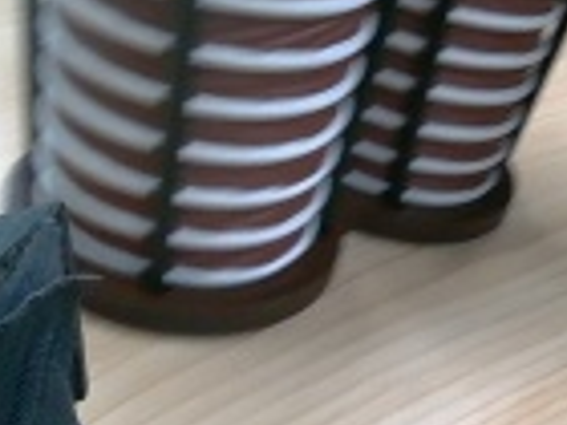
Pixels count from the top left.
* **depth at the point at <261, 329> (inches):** 10
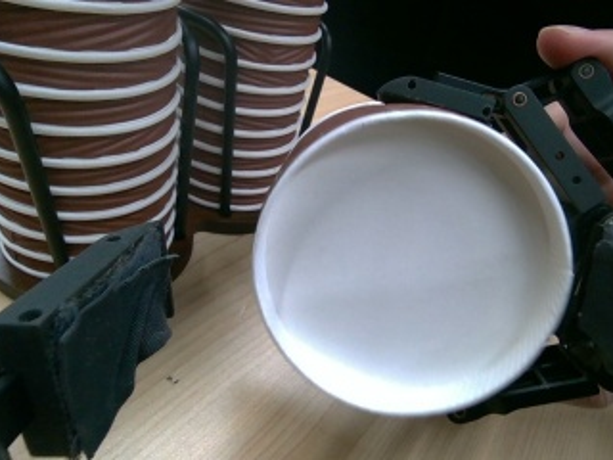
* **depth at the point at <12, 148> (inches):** 6
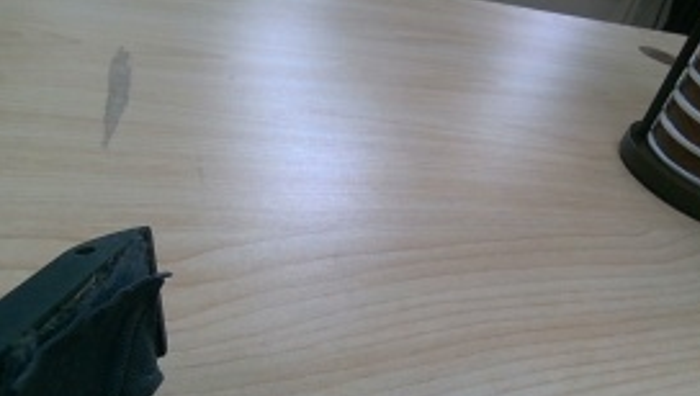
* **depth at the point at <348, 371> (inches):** 6
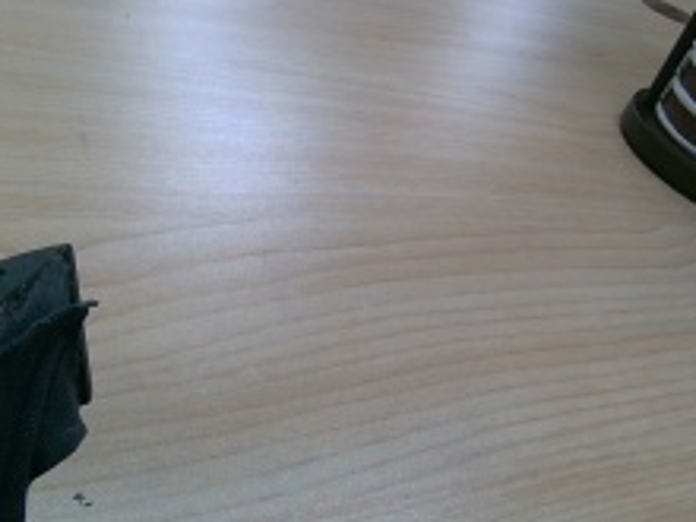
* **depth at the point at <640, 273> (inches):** 9
